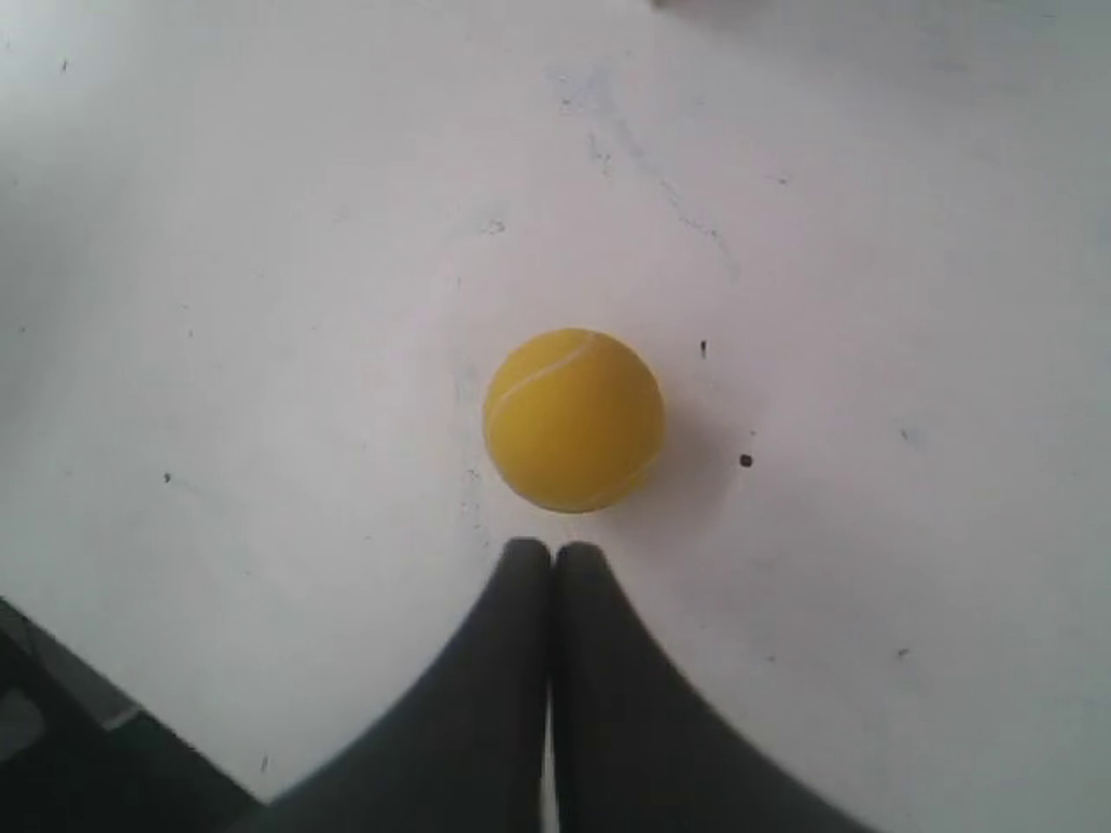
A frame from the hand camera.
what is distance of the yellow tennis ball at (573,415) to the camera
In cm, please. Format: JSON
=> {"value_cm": 25.1}
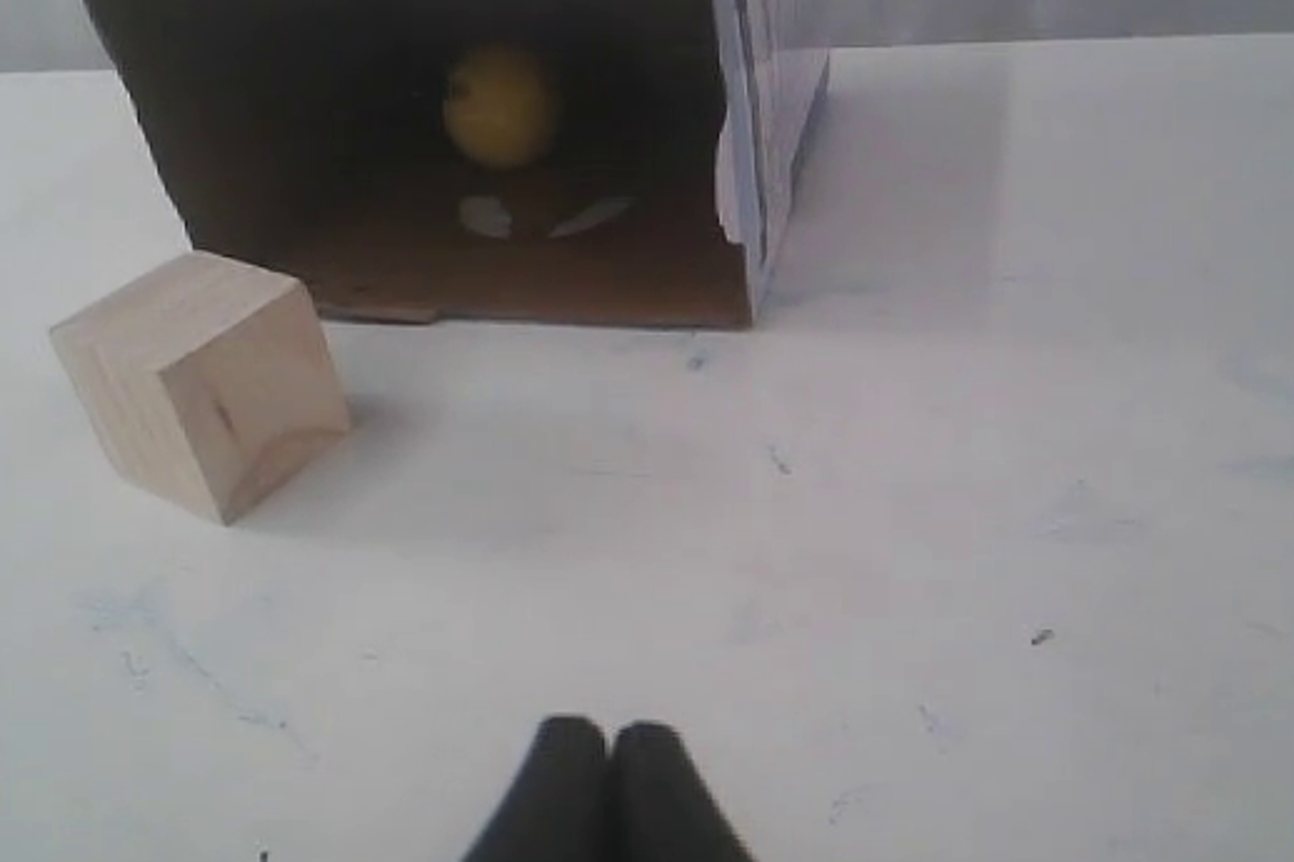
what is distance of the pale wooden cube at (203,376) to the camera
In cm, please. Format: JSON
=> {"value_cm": 38.7}
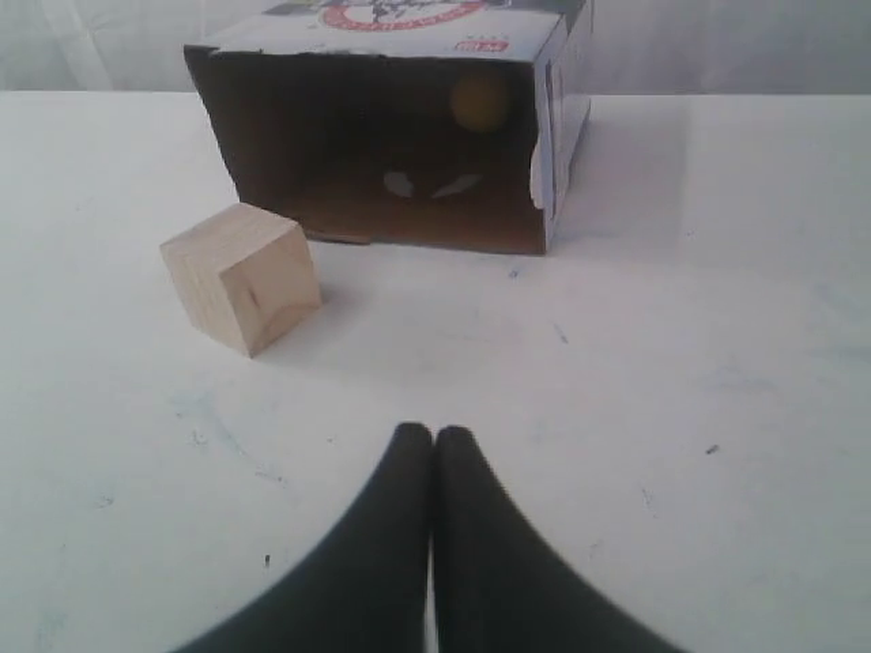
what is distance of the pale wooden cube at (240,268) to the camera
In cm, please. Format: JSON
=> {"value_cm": 37.8}
